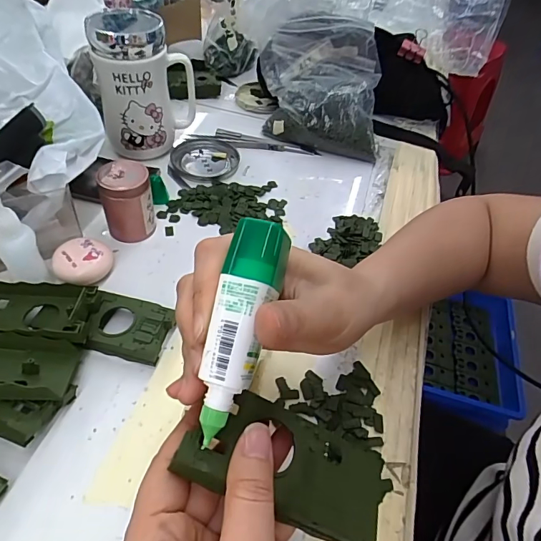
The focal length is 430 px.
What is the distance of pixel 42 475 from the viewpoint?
270 millimetres

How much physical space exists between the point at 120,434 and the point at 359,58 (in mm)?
513

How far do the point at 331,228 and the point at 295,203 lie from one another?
0.056 metres

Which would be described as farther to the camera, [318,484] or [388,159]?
[388,159]

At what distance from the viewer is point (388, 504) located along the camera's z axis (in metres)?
0.276

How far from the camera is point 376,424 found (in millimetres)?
309

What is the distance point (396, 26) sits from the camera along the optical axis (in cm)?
70.7

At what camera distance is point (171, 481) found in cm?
18.9

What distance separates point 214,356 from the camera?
0.182 metres

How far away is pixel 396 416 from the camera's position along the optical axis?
31.5 cm

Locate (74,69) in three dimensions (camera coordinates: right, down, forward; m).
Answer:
(-0.236, -0.242, 0.512)

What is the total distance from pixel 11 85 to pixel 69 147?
0.332 ft

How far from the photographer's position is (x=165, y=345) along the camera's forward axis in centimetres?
33.8

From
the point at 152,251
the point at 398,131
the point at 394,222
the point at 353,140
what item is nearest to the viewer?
the point at 152,251

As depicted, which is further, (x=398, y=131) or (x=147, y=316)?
(x=398, y=131)

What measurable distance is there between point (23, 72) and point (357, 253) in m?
0.356

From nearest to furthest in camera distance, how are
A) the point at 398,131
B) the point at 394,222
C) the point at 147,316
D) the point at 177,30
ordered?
the point at 147,316 → the point at 394,222 → the point at 398,131 → the point at 177,30

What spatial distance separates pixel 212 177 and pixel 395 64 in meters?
0.302

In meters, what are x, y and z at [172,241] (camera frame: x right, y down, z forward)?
(-0.097, -0.028, 0.418)

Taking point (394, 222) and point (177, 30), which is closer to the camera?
point (394, 222)

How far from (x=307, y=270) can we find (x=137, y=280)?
0.667 ft

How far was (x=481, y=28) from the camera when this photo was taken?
2.241ft

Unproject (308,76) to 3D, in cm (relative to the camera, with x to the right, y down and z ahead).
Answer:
(4.9, -25.3, 55.3)
